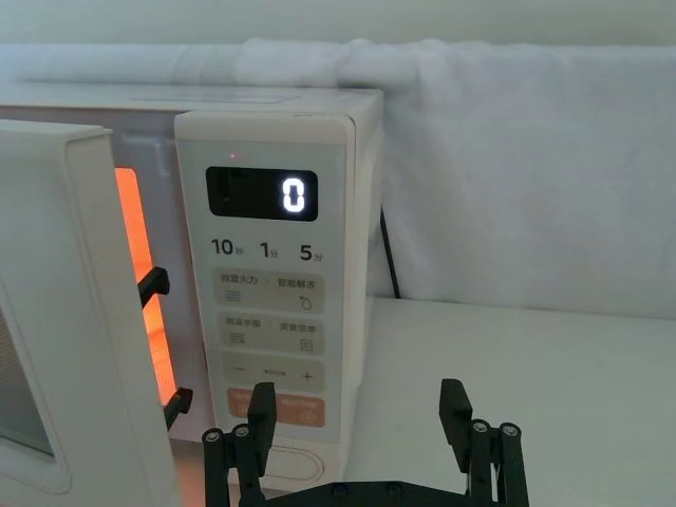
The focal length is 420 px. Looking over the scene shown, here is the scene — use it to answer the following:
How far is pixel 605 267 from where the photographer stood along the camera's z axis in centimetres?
47.5

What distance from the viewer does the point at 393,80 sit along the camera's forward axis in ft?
1.376

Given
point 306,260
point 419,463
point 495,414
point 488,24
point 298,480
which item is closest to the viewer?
point 306,260

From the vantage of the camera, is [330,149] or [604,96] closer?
[330,149]

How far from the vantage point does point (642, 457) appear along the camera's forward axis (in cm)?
32.2

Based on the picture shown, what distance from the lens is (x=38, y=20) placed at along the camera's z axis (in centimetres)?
54.2

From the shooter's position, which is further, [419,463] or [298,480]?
[419,463]

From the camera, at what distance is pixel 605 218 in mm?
451

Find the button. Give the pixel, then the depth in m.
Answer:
(301, 465), 0.259 m

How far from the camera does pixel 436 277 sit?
0.513 metres

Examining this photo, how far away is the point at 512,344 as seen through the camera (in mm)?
447

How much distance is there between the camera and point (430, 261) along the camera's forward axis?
0.505 m

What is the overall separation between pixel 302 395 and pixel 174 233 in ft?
0.370

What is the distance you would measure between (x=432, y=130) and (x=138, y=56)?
33.1cm

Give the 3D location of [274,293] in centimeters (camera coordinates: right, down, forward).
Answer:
(-3.2, 1.9, 21.1)

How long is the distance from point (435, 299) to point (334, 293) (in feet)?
1.134

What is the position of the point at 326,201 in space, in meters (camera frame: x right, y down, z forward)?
(-0.005, -0.025, 0.188)

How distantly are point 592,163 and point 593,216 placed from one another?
0.059m
